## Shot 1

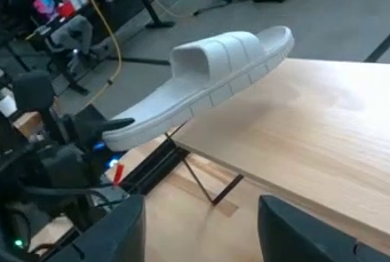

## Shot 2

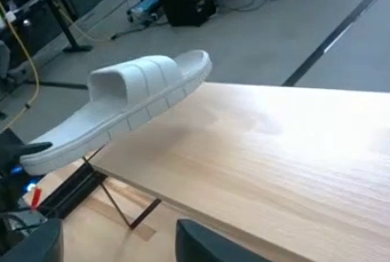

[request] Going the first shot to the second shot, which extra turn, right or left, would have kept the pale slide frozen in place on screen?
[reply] left
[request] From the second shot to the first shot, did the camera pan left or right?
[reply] left
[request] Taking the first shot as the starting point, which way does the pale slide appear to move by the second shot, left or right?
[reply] left
